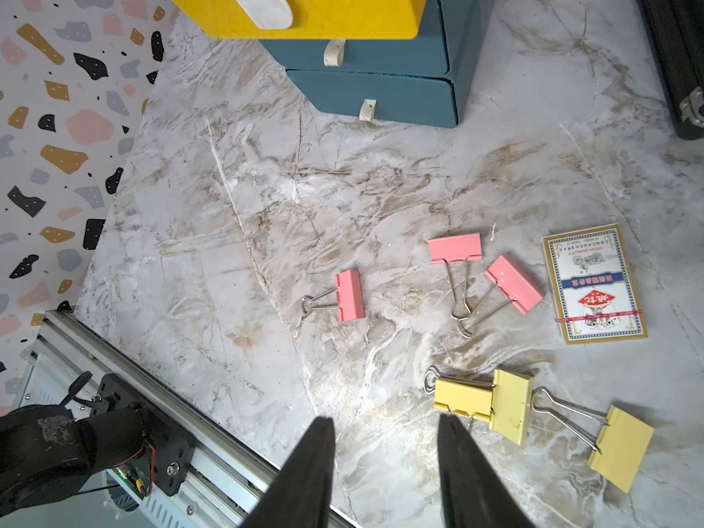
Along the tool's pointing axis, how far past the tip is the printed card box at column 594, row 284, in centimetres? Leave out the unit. 15.2
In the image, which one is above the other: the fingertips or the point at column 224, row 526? the fingertips
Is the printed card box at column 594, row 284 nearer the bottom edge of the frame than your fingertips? no
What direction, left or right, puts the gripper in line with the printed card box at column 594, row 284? right
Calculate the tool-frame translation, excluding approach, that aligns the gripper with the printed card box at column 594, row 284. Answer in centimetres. 17.1 right, then 3.8 down
